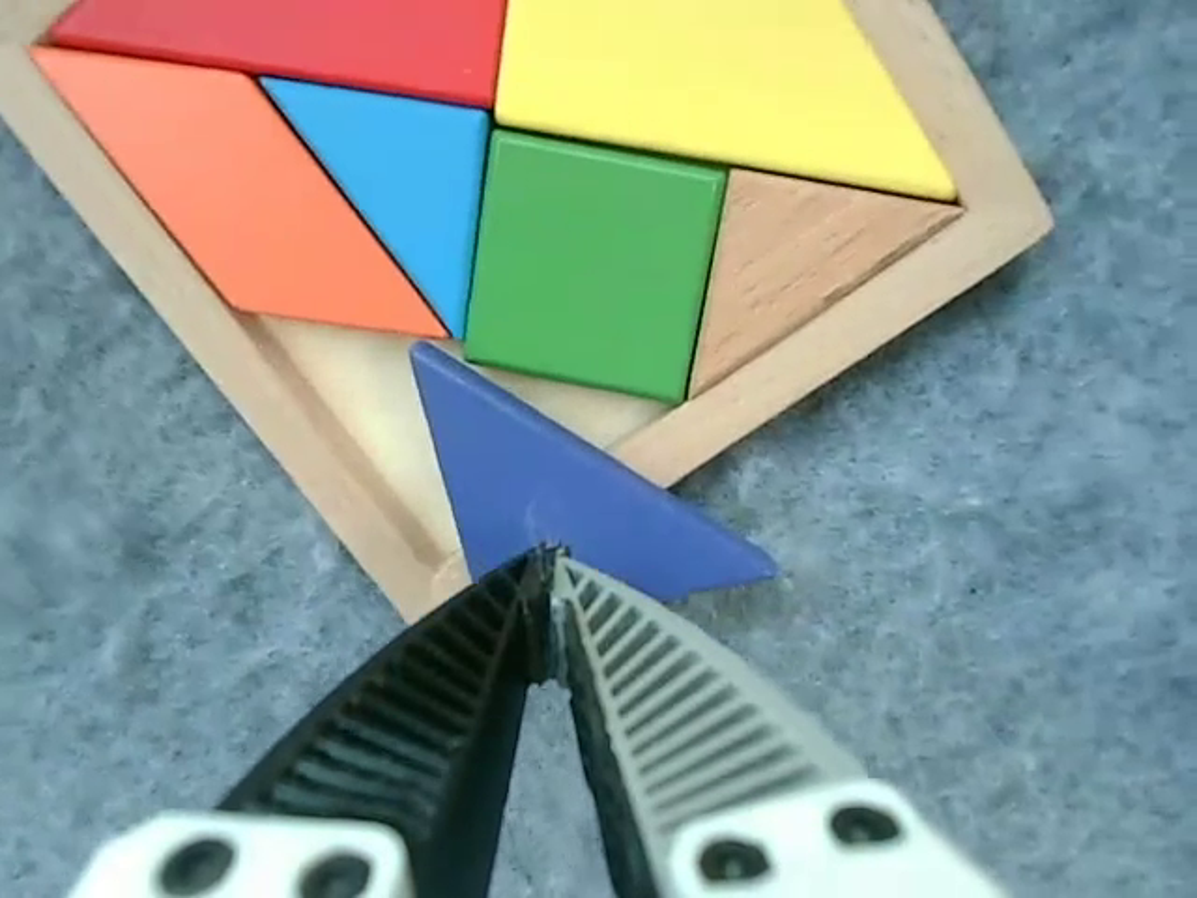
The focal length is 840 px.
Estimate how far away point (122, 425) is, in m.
0.151
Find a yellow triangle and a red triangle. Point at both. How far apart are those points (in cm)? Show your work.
Yellow triangle: at (711, 85), depth ≈ 12.1 cm
Red triangle: at (283, 38), depth ≈ 12.4 cm
Gap across the image ≈ 6.3 cm
Depth gap = 12.4 − 12.1 = 0.3 cm
Total distance = √(gap across the image² + depth gap²) = √(6.3² + 0.3²) = 6.3 cm
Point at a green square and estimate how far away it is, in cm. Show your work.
Pixel: (590, 262)
Opposite edges: (569, 382), (611, 148)
Size in the image = √((611 − 569)² + (382 − 148)²) = 238 px
Actual size ≈ 3.5 cm
Depth = focal length × actual size ÷ size in the image = 840 × 3.5 ÷ 238 = 12.4 cm
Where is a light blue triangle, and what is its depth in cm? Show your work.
Pixel: (384, 178)
Opposite edges: (358, 209), (484, 112)
Size in the image = √((484 − 358)² + (209 − 112)²) = 159 px
Actual size ≈ 2.4 cm
Depth = focal length × actual size ÷ size in the image = 840 × 2.4 ÷ 159 = 12.7 cm
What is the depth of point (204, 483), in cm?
15.3
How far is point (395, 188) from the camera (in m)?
0.128
